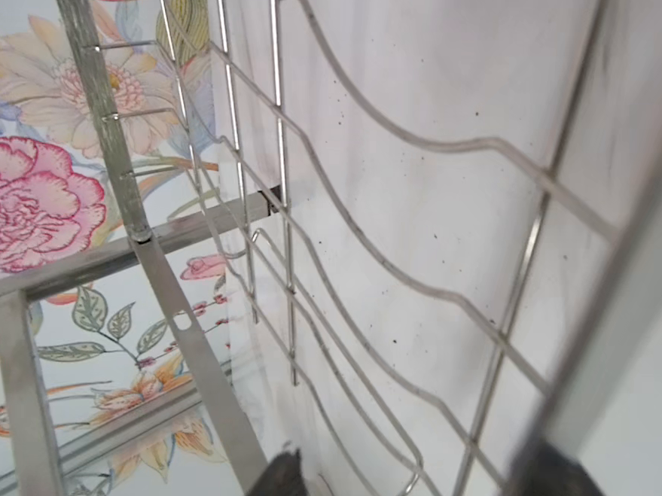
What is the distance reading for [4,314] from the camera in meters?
0.263

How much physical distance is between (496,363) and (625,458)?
0.053 m

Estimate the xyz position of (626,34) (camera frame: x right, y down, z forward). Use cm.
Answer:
(6.5, -4.4, 9.8)

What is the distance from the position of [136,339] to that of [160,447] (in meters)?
0.213

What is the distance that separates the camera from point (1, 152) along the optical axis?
0.435m

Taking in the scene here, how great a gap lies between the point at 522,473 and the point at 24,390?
8.42 inches

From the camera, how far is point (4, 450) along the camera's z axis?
0.739 metres

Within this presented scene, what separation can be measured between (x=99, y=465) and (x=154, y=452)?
70 millimetres

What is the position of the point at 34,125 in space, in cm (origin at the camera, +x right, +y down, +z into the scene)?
(-22.2, -9.1, 42.8)

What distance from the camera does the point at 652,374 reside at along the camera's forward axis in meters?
0.125

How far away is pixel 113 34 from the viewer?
39.6cm

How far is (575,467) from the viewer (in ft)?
0.272

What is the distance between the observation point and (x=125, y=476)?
81.7 centimetres

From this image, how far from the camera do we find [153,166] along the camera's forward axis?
506 millimetres

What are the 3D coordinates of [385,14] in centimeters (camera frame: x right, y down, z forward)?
(2.0, -7.8, 17.3)

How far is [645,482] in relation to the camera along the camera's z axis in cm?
14.1
